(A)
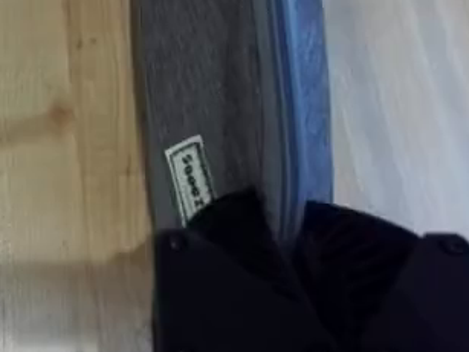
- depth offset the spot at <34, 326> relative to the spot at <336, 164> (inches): -2.3
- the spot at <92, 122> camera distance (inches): 10.6
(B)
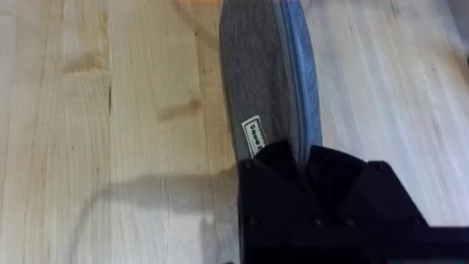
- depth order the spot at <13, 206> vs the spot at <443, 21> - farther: spot at <443, 21>
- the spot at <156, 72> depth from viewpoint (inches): 11.1
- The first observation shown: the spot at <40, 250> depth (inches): 9.7
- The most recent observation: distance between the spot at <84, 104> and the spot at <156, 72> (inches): 3.1
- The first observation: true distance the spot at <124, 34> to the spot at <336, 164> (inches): 5.0
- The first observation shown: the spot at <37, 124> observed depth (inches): 10.3
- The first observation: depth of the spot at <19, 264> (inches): 9.5
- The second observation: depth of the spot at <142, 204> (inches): 9.7
